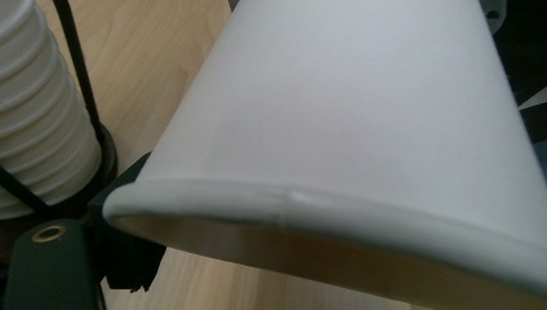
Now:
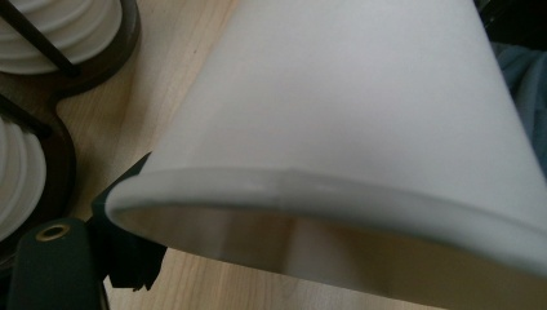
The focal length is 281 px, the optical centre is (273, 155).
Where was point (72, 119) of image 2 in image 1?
hidden
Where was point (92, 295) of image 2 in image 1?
on the gripper
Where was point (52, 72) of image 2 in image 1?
[28, 215]
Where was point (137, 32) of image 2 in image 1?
[113, 173]
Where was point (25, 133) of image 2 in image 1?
out of view
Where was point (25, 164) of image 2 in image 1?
out of view
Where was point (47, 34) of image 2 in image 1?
[30, 186]
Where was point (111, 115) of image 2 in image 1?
hidden
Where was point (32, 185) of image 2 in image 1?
out of view
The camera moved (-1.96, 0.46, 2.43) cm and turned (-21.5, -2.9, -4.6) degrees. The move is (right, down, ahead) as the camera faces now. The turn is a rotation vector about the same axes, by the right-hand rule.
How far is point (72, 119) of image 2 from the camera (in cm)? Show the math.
Same point in image 1: hidden, so can't triangulate
Depth by eye ≈ 16.4 cm
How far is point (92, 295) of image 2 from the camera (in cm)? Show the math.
Same point in image 1: it moves with the camera, so can't triangulate
Depth by eye ≈ 4.5 cm
